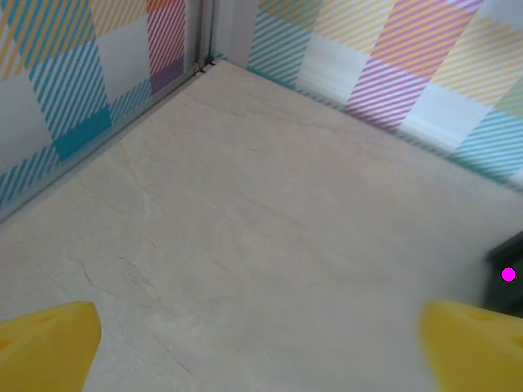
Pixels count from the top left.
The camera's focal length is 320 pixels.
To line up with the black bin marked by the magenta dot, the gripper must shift right.
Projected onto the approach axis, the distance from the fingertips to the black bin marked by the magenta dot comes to 16.0 cm.
